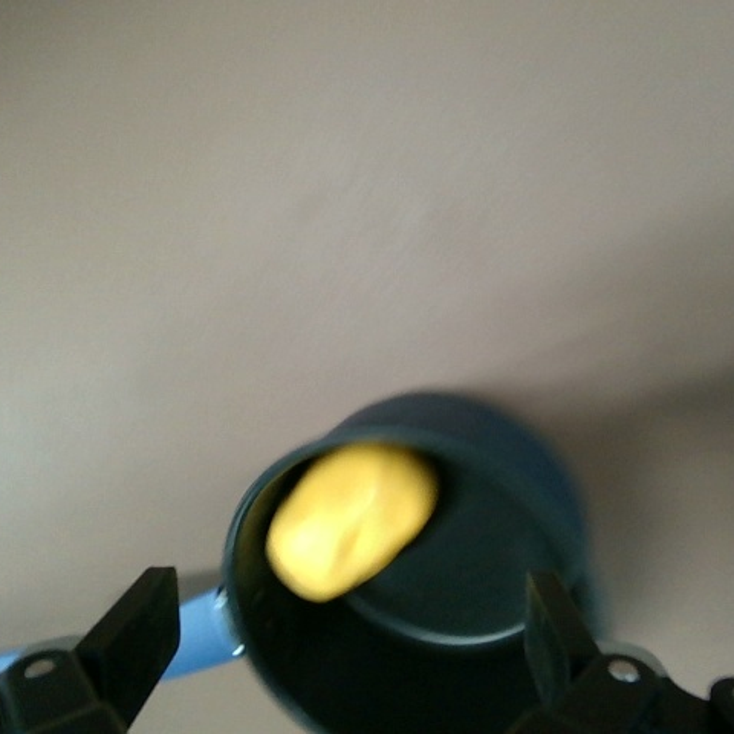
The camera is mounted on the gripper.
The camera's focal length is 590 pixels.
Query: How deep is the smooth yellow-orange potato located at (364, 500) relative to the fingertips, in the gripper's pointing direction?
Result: That'd be 10.2 centimeters.
